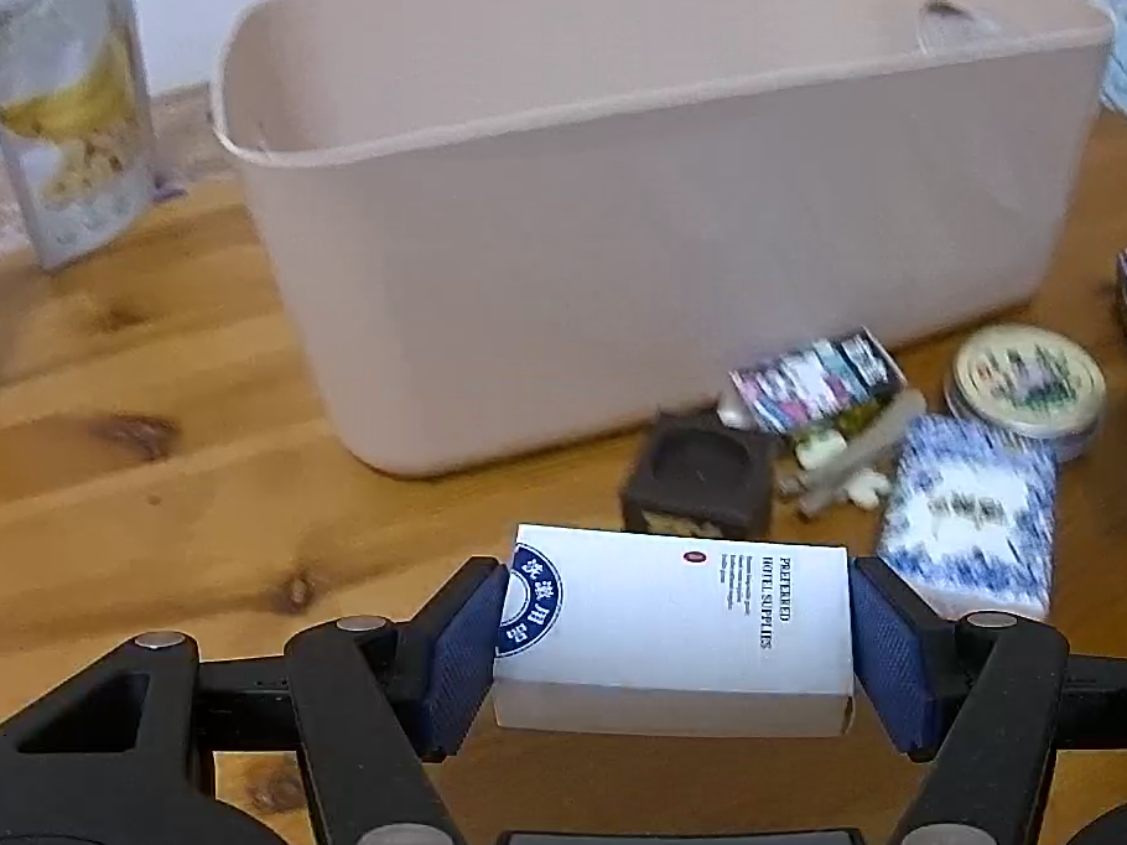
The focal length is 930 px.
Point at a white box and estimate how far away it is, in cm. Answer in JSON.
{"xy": [680, 618], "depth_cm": 14.2}
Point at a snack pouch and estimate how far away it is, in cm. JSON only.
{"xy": [60, 92], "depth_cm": 36.7}
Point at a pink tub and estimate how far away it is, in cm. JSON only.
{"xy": [666, 165], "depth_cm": 22.8}
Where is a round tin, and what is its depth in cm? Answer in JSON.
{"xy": [1024, 380], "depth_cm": 28.5}
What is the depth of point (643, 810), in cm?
19.8
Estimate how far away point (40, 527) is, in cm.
26.3
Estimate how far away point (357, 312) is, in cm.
22.9
